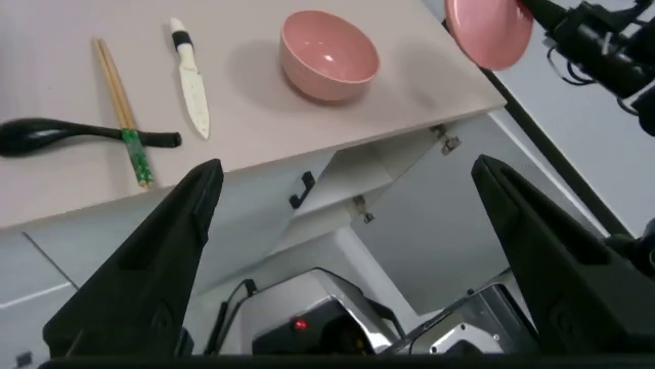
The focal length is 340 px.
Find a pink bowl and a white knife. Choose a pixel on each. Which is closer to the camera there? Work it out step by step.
Pink bowl: at (330, 54), depth ≈ 53.2 cm
White knife: at (188, 76), depth ≈ 42.8 cm
Comparison: 42.8 < 53.2
Closer to the camera: white knife
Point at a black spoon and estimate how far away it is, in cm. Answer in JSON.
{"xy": [74, 130], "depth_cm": 32.4}
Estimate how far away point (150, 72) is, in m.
0.421
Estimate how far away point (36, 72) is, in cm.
36.7
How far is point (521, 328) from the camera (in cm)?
46.4
